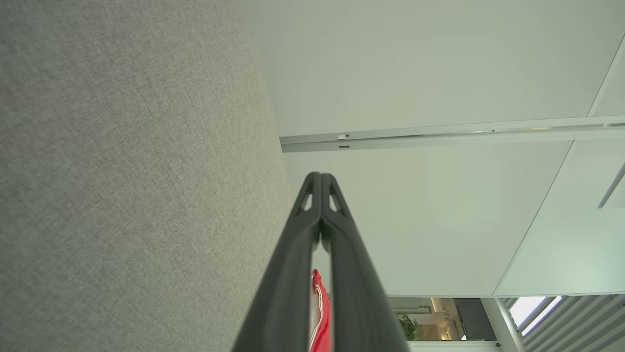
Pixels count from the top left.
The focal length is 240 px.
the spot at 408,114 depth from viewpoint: 71.1 centimeters.
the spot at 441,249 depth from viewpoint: 106.0 centimeters.
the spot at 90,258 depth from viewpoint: 12.1 centimeters.
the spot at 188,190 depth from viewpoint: 19.1 centimeters.
